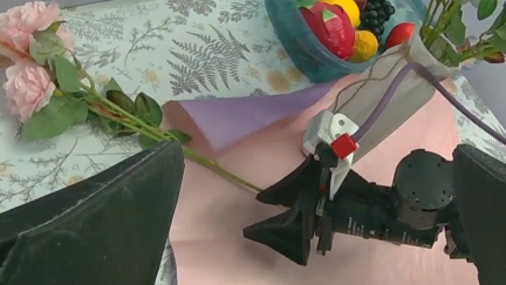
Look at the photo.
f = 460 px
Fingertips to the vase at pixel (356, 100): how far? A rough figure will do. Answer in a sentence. The distance separating the vase at pixel (356, 100) from the fingertips is 39 cm.
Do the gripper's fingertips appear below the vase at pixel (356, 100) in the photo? Yes.
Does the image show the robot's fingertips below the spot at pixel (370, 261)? No.
